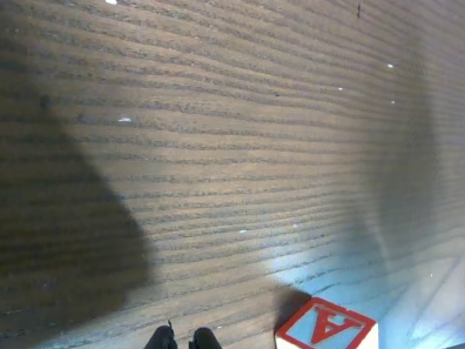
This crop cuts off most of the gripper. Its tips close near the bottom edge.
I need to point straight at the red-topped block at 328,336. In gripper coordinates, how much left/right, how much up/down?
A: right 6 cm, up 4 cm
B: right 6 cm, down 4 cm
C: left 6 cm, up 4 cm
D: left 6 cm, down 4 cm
B
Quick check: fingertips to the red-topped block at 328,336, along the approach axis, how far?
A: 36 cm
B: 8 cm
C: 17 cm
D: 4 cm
D
